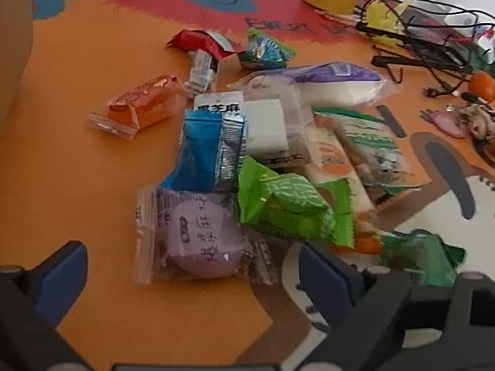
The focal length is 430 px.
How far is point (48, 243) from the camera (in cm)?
19.3
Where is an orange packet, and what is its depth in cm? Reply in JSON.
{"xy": [143, 107], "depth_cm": 26.0}
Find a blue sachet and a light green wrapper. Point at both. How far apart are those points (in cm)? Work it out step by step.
Blue sachet: at (207, 148), depth: about 20.0 cm
Light green wrapper: at (288, 203), depth: about 19.1 cm
Offset across the image: about 4.4 cm
Depth offset = 20.0 - 19.1 = 0.9 cm
Straight-line distance = sqrt(offset across the image^2 + depth offset^2) = sqrt(4.4^2 + 0.9^2) = 4.5 cm
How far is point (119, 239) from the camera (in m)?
0.205
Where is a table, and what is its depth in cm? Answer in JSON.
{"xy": [85, 200], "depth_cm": 22.0}
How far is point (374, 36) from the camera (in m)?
0.527
